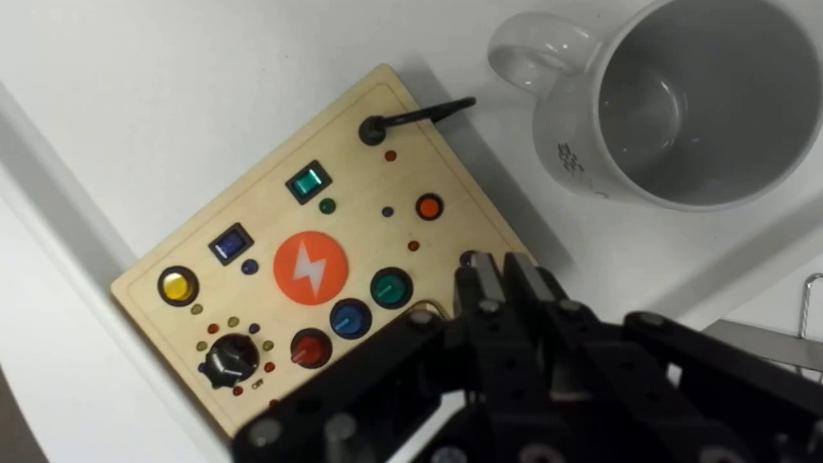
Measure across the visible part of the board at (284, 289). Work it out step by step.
Real span: about 19.5 cm
Endpoints: (176, 371), (458, 160)
Apparent span = sqrt((458 - 176)^2 + (371 - 160)^2) = 352 px
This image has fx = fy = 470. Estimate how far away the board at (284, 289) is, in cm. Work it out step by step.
Depth = focal length * real span / apparent span = 470 * 19.5 / 352 = 26.0 cm
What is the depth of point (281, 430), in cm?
8.4
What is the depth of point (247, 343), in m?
0.259
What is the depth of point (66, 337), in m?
0.298
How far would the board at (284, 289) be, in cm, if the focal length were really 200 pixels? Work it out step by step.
Depth = focal length * real span / apparent span = 200 * 19.5 / 352 = 11.1 cm
